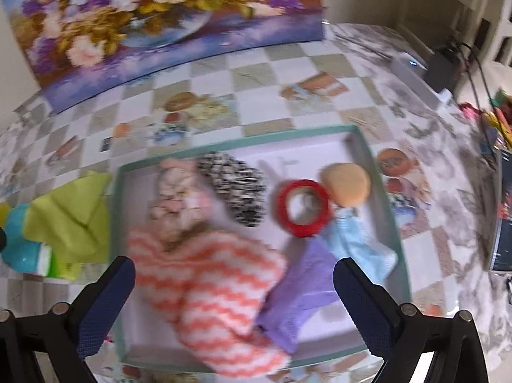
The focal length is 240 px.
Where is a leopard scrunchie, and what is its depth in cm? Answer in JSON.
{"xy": [236, 190], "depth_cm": 20.4}
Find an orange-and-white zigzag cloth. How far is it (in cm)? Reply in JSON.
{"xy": [220, 287], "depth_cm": 16.6}
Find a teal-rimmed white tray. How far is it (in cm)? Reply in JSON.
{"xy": [372, 165], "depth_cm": 22.4}
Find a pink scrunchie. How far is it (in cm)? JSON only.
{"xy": [178, 202], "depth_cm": 24.3}
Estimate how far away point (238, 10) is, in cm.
31.6
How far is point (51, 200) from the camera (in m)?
0.24
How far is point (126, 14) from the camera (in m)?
0.30
